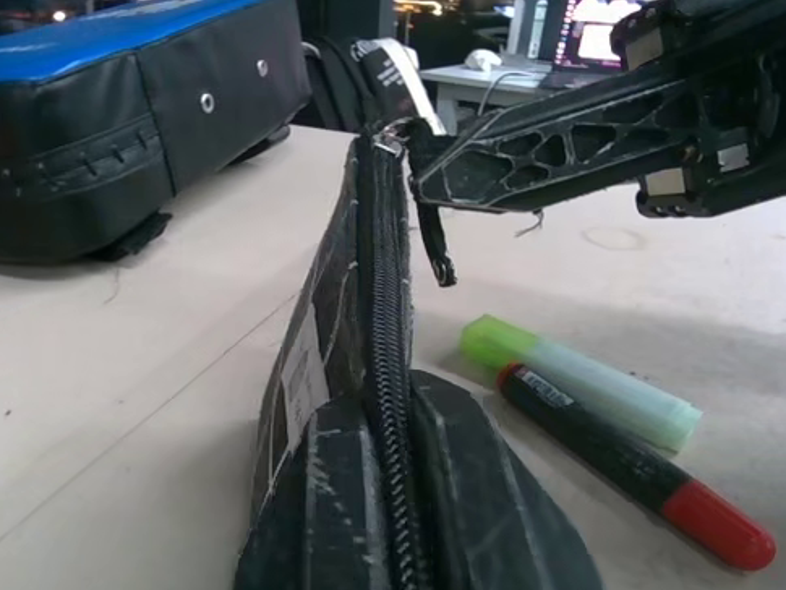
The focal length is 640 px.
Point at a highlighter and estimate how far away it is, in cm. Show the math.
Position in the image: (585, 383)
Edge pixels: (468, 326), (689, 436)
Size in the image = √((689 − 468)² + (436 − 326)²) = 247 px
True size ≈ 11.1 cm
Depth = focal length × true size / size in the image = 640 × 11.1 / 247 = 28.8 cm
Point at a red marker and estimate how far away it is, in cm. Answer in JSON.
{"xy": [636, 469], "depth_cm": 23.8}
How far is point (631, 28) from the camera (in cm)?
18.1
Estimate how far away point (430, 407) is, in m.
0.076
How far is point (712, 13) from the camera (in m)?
0.152
